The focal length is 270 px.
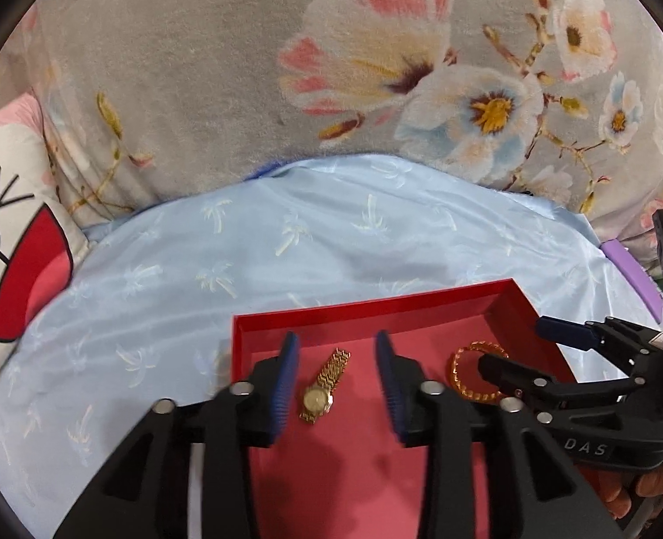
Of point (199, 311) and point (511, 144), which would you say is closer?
point (199, 311)

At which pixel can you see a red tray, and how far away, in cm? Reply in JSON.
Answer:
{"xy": [371, 310], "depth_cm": 19.5}

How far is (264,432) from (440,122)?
34.7 centimetres

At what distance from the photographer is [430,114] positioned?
26.7 centimetres

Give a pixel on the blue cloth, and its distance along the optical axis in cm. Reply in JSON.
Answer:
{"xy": [336, 228], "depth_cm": 27.7}

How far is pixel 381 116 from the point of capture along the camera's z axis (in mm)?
272

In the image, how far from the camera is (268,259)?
261 mm

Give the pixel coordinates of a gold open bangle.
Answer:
(469,372)

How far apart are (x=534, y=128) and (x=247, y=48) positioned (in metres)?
0.39

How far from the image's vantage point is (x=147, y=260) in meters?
0.24

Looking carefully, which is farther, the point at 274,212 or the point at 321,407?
the point at 274,212

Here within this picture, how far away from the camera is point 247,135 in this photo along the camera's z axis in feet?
0.91

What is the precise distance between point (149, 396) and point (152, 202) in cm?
27.1

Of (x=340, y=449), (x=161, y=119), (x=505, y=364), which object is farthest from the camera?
(x=161, y=119)

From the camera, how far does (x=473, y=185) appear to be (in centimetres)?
32.0

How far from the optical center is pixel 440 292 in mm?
197

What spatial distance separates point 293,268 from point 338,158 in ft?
0.51

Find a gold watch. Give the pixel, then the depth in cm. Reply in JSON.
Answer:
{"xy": [324, 388], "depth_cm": 17.7}

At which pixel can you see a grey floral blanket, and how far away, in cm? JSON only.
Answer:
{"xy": [336, 71], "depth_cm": 22.3}

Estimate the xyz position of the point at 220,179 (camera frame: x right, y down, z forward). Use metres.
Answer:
(-0.146, -0.118, 0.318)

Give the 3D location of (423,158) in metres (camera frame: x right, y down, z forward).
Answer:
(0.123, -0.149, 0.323)

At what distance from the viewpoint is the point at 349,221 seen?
0.28 metres
